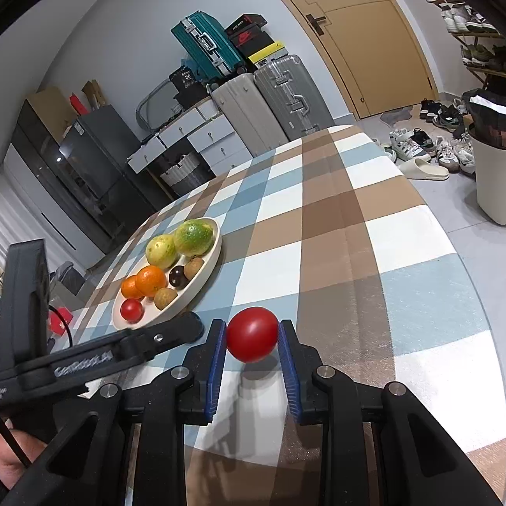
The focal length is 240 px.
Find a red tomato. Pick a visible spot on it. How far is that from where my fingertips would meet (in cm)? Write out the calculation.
Where the fingertips would meet: pixel (253, 335), depth ≈ 12.9 cm
Red tomato: pixel (251, 331), depth ≈ 12.1 cm
Ahead = object depth - fingertip depth = 12.1 - 12.9 = -0.8 cm
Right of the fingertips ≈ -0.1 cm
Down from the fingertips ≈ -0.5 cm
Straight-line distance = √(ahead² + right² + down²) = √((-0.8)² + (-0.1)² + (-0.5)²) = 0.9 cm
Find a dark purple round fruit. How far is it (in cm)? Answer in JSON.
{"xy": [178, 280], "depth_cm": 27.0}
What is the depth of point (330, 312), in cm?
16.0
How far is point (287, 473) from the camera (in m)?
0.096
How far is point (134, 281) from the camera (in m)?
0.292
